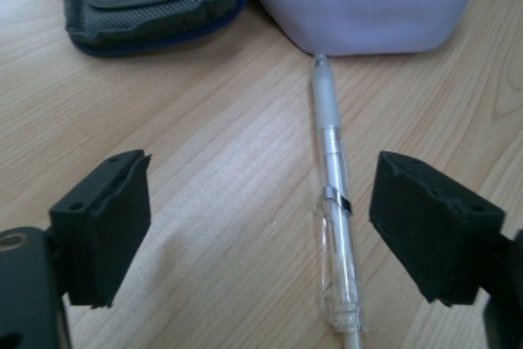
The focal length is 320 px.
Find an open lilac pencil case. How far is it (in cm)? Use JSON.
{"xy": [369, 25], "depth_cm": 16.5}
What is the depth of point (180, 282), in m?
0.123
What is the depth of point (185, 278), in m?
0.124
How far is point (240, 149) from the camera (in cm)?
15.1
